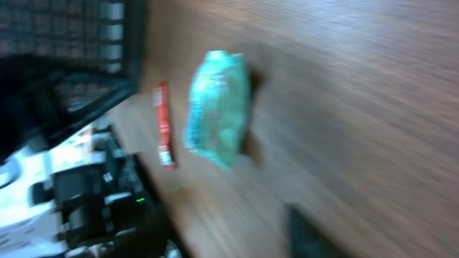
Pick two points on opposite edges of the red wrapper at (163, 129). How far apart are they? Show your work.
Real size ≈ 14.8 cm
Edge pixels: (159, 83), (167, 167)
Size in the image = √((167 - 159)² + (167 - 83)²) = 84 px
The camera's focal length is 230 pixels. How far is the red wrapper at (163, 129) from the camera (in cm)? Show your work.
Distance = focal length × real size / size in the image = 230 × 14.8 / 84 = 40.5 cm
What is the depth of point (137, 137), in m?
0.555
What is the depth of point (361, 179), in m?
0.161
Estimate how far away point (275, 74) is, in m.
0.212
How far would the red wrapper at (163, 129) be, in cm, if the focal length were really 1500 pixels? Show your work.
Distance = focal length × real size / size in the image = 1500 × 14.8 / 84 = 264.3 cm
